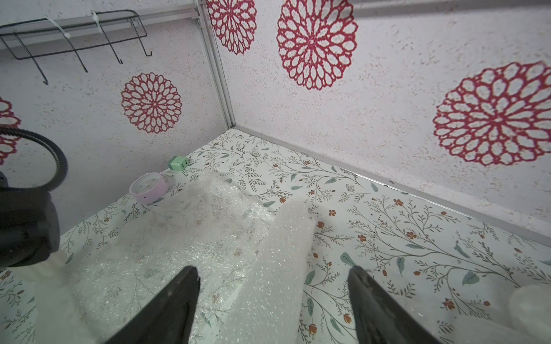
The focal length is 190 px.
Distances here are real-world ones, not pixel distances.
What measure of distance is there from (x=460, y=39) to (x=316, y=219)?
0.378m

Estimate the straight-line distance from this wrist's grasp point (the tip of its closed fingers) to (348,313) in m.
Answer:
0.275

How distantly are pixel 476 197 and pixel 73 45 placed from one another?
931 mm

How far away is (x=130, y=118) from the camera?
56.1 centimetres

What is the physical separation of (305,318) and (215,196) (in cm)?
32.3

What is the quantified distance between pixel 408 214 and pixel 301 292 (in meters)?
0.285

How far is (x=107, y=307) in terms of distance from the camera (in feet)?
1.110

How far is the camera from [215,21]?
0.605m

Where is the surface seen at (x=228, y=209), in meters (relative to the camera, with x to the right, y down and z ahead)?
(-0.107, 0.093, 0.464)

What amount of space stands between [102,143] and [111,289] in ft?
1.200

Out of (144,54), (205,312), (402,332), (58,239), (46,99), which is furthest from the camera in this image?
(144,54)

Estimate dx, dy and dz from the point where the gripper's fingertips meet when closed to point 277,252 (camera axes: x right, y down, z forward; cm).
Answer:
(0.6, 7.0, 20.2)

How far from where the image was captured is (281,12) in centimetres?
46.4

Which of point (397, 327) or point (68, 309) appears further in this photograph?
point (68, 309)

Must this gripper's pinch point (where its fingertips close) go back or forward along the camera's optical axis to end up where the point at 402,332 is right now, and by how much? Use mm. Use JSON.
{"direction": "back", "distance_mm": 36}

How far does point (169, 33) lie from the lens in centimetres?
56.1

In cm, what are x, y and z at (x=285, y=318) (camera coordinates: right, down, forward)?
(1.5, 17.4, 24.0)

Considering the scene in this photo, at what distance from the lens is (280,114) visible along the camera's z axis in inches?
25.14

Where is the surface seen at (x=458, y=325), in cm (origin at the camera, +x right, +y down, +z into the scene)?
(25.6, 20.3, 26.6)

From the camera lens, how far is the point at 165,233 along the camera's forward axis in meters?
0.440

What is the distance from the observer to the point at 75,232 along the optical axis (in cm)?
47.4

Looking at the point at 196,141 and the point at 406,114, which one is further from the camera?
the point at 196,141

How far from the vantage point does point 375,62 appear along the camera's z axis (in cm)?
39.7

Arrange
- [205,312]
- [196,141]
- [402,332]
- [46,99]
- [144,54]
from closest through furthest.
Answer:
[402,332] < [205,312] < [46,99] < [144,54] < [196,141]

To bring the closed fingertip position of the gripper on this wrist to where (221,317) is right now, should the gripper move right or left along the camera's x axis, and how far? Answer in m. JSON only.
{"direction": "left", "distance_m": 0.082}

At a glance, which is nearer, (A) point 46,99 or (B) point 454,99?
(B) point 454,99

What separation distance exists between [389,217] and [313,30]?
0.419m
